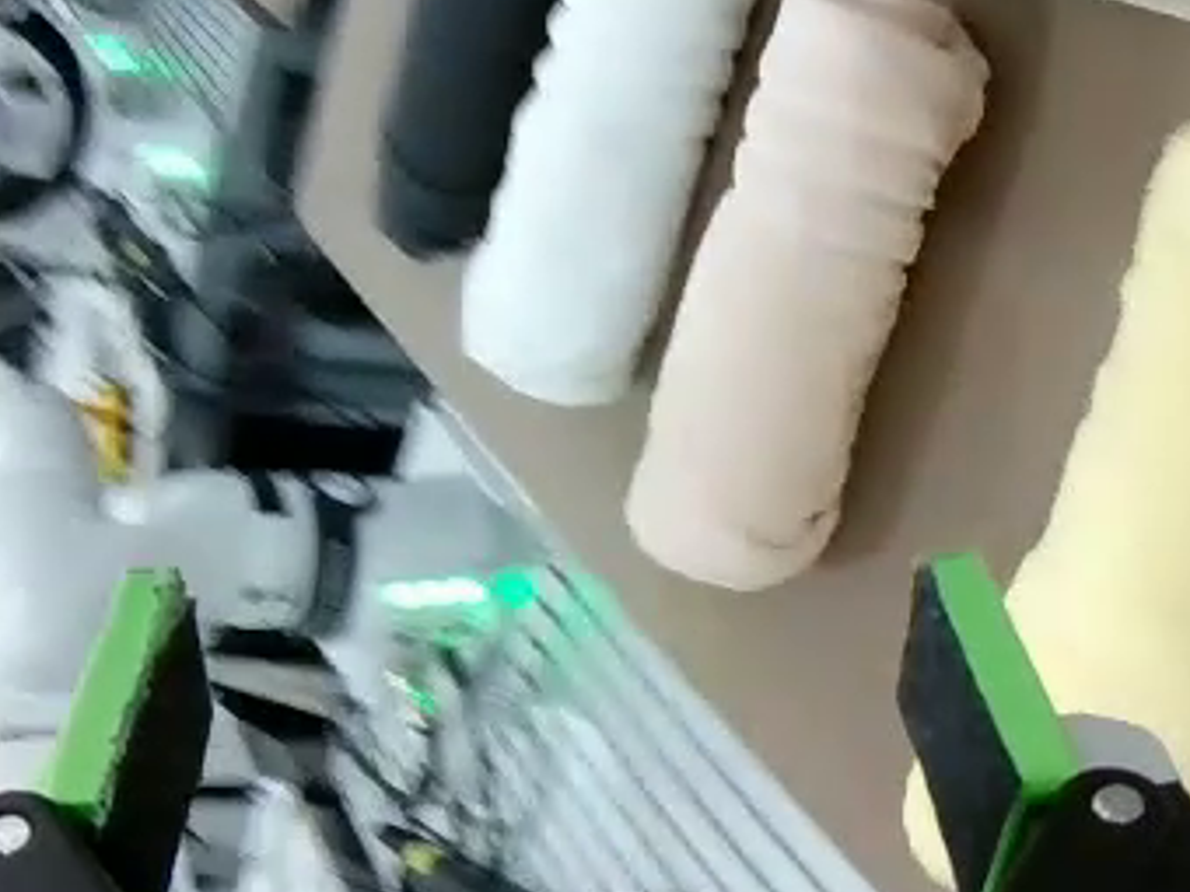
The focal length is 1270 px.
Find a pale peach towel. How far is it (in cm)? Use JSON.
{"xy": [873, 78], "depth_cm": 39.1}
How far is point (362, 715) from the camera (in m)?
1.10
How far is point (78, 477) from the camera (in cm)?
81.7
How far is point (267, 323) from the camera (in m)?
1.93
